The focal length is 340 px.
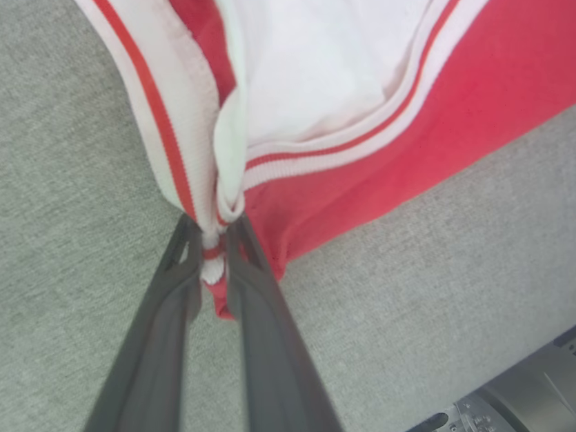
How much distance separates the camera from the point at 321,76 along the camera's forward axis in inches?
4.43

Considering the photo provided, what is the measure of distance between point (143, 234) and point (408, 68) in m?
0.110

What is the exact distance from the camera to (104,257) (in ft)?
0.362

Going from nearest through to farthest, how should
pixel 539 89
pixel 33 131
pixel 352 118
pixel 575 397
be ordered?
1. pixel 33 131
2. pixel 352 118
3. pixel 539 89
4. pixel 575 397

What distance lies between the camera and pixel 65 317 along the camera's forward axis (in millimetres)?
113

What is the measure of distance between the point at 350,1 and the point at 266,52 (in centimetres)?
3.3

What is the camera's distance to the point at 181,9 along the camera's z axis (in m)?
0.096

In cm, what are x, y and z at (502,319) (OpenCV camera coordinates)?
(9.7, 4.7, 17.4)

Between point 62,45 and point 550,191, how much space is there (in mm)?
196

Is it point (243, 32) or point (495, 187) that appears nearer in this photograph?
point (243, 32)

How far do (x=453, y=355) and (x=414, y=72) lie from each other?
0.127m

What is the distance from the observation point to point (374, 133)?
12.5 centimetres

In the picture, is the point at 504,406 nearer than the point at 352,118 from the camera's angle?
No

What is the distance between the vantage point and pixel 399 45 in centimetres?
12.2

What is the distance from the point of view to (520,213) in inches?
6.21

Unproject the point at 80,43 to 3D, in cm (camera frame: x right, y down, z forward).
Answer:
(-6.4, -5.4, 9.2)

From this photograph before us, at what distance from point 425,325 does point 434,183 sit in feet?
0.211

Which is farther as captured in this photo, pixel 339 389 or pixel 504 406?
pixel 504 406

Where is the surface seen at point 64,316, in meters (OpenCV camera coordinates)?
(-0.080, 0.037, 0.112)

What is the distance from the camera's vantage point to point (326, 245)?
0.139 metres

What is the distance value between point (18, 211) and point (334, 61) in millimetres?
117

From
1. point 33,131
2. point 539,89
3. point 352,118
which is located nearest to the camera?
point 33,131

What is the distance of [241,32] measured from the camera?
0.101 m
